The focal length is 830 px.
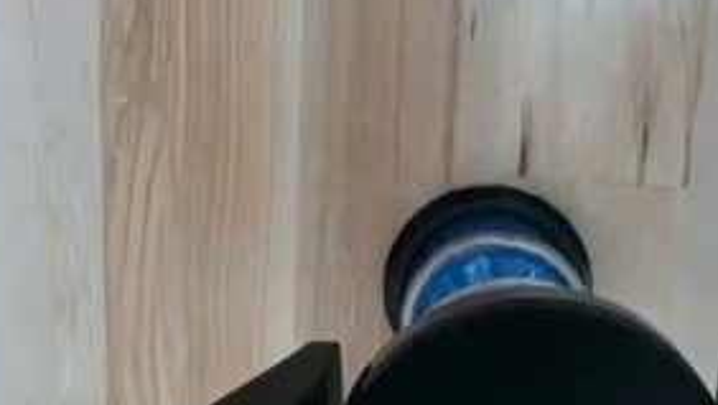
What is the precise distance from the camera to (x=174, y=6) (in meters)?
0.18

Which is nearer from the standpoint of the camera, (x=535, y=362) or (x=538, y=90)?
(x=535, y=362)

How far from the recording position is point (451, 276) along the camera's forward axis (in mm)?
159

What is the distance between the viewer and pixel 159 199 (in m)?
0.19

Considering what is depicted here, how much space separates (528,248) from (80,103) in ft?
0.34

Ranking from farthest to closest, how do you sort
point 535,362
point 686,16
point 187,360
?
point 187,360, point 686,16, point 535,362

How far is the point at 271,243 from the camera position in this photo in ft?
0.63

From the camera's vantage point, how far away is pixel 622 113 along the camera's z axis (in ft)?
0.59

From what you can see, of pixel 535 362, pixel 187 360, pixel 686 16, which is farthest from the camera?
pixel 187 360

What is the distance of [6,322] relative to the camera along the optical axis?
0.20 m

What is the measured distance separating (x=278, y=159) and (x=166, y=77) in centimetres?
3.0

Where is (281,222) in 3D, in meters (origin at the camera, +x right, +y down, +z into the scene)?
(-0.017, 0.005, 0.190)

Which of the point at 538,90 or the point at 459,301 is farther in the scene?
the point at 538,90

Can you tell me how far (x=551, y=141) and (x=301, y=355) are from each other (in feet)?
0.32

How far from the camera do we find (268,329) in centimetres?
19.4

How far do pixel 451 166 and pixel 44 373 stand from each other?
107 millimetres

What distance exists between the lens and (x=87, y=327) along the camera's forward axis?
0.20 meters

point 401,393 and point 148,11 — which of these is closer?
point 401,393

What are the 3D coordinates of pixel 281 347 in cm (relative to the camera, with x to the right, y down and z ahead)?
(-1.7, 3.4, 19.4)

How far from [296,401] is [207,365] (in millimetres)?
115

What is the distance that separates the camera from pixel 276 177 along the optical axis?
188 mm

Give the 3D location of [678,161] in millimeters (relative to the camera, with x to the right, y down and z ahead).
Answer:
(72, -9, 179)

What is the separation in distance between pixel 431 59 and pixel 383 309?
2.26 inches
